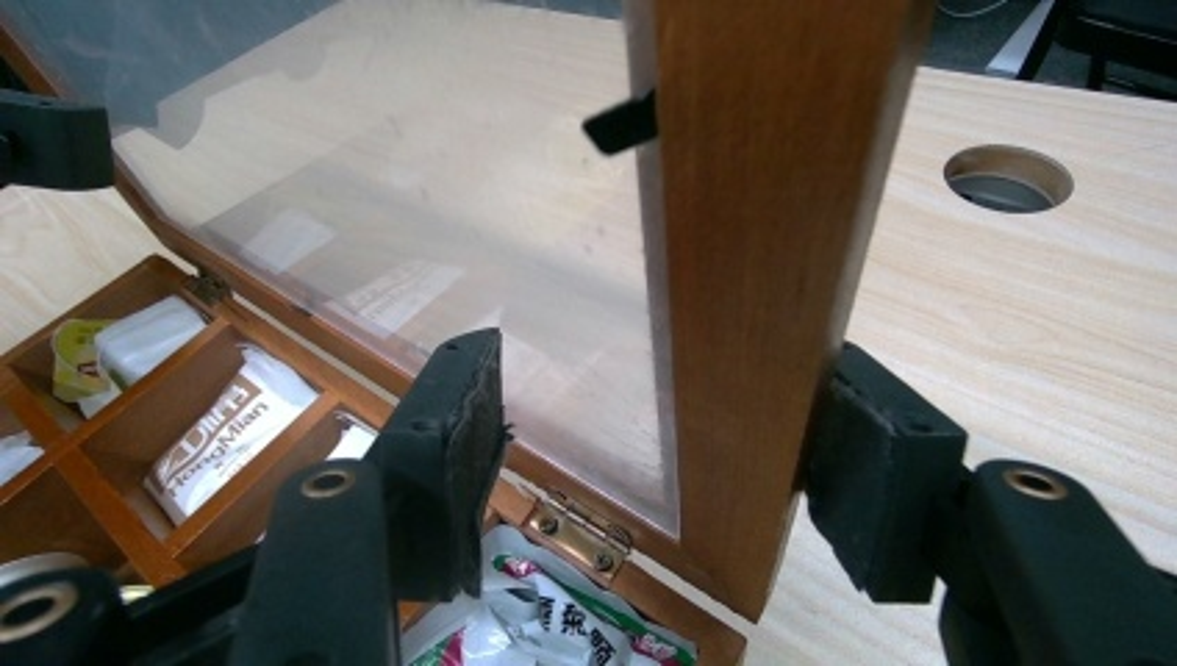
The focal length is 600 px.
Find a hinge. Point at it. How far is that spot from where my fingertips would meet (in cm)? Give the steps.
Where the fingertips would meet: pixel (634, 379), depth ≈ 11.2 cm
Hinge: pixel (573, 534), depth ≈ 13.9 cm
Forward = object depth - fingertip depth = 13.9 - 11.2 = 2.7 cm
Right of the fingertips ≈ -1.2 cm
Down from the fingertips ≈ 3.8 cm
Distance = √(forward² + right² + down²) = √(2.7² + (-1.2)² + 3.8²) = 4.8 cm
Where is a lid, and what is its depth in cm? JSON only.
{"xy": [353, 145], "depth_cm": 9.2}
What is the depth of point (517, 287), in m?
0.087
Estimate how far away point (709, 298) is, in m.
0.062
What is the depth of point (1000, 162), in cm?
27.9
